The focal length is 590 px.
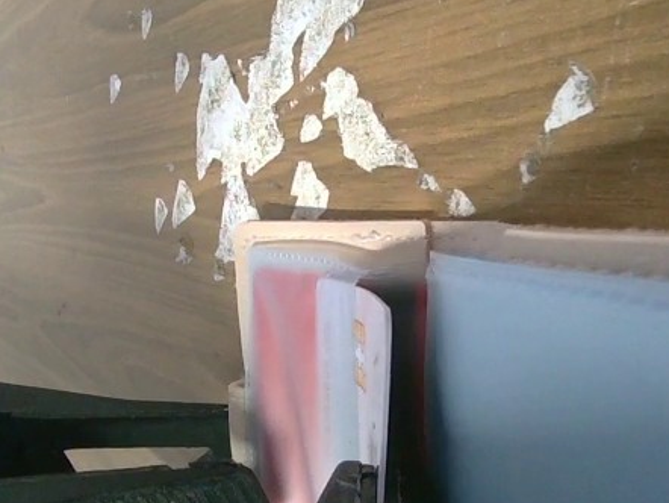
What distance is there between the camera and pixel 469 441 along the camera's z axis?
0.086m

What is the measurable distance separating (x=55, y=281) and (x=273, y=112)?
20.7cm

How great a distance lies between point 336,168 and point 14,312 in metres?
0.331

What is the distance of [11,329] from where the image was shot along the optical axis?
0.398m

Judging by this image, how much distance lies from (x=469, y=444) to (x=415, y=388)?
0.049 ft

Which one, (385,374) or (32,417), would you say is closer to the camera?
(385,374)

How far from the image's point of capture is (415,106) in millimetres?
108

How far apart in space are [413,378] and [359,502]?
2.7cm

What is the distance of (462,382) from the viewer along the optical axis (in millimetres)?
87

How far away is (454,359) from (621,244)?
0.029m

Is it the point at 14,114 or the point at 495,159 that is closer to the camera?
the point at 495,159

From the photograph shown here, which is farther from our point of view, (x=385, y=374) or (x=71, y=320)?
(x=71, y=320)

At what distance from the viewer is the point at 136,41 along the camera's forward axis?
19.8 centimetres

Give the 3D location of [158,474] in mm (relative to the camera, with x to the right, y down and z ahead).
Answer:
(-37, 47, 125)

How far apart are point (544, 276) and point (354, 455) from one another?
0.049 metres

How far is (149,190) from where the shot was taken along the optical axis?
0.202 meters

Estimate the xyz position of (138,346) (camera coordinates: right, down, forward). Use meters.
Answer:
(-0.073, 0.036, 0.226)

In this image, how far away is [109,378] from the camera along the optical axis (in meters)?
0.257

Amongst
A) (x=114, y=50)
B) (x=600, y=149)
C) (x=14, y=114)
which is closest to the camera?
(x=600, y=149)

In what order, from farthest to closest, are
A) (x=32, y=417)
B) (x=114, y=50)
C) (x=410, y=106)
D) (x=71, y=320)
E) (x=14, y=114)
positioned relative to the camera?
(x=14, y=114)
(x=71, y=320)
(x=114, y=50)
(x=32, y=417)
(x=410, y=106)

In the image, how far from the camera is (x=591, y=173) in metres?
0.083

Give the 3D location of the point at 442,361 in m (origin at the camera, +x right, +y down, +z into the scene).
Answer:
(0.017, 0.017, 0.091)

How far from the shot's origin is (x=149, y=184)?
20.2 cm
